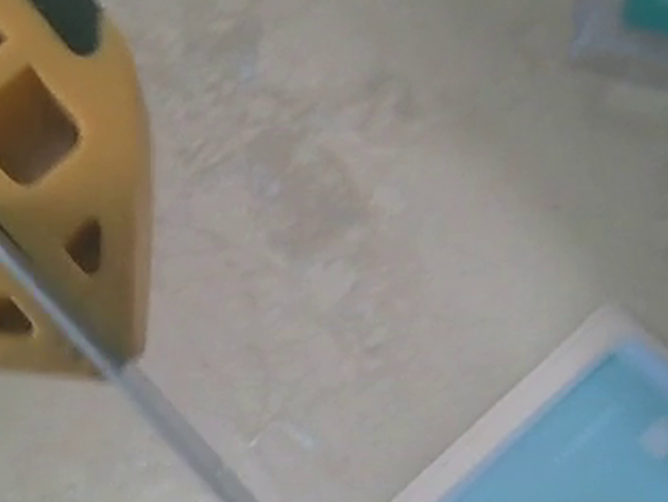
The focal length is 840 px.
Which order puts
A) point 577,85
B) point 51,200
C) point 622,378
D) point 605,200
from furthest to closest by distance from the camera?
1. point 577,85
2. point 605,200
3. point 622,378
4. point 51,200

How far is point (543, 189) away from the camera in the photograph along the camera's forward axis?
306 mm

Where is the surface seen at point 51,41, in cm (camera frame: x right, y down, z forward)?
(-3.0, -2.2, 8.8)

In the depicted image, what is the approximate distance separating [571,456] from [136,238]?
7.92 inches

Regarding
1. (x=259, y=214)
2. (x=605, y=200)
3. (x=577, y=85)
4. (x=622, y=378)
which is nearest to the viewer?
(x=622, y=378)

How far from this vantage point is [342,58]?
14.29 inches

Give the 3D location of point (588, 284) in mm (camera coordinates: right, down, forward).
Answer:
(84, 12, 286)

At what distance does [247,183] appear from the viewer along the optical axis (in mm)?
353

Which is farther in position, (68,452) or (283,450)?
(68,452)

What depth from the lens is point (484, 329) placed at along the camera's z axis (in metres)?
0.292

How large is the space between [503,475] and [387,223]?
0.105 meters

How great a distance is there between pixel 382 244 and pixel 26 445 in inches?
6.72

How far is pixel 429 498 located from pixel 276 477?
0.187ft

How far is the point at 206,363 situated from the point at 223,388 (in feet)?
0.045

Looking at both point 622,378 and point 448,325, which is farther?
point 448,325

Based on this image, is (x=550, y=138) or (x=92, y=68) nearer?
(x=92, y=68)

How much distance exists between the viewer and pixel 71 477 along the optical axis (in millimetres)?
324

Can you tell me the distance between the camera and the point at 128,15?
0.424 m

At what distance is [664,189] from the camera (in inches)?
11.44

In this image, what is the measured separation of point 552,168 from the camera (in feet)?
1.011

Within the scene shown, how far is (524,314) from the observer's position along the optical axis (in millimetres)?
289

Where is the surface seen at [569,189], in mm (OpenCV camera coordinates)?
(82, -21, 302)

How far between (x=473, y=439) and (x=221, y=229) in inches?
5.44
